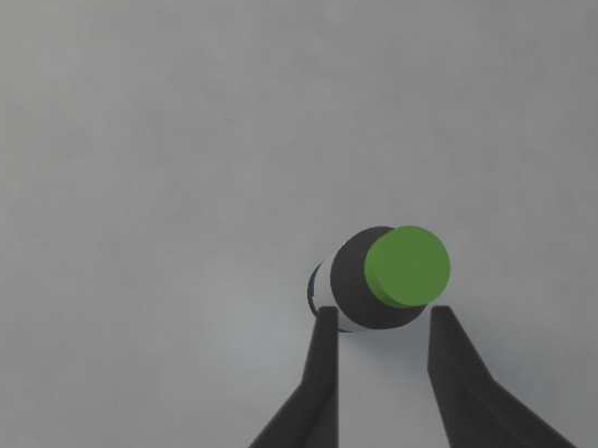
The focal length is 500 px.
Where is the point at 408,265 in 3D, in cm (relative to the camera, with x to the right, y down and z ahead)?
(4.0, 1.5, 18.2)

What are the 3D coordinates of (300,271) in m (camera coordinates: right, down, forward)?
(0.001, 0.027, 0.286)

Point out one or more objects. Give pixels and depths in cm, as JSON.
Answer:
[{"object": "bottle", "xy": [381, 277], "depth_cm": 17.9}]

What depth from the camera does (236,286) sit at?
0.279 m

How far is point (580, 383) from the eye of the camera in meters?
0.294

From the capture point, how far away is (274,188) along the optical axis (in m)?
0.295

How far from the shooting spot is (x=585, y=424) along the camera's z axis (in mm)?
288

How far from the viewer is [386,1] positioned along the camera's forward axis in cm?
33.6

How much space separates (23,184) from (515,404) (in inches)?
10.71

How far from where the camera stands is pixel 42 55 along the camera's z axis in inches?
11.56

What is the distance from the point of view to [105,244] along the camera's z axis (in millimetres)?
275

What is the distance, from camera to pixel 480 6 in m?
0.347
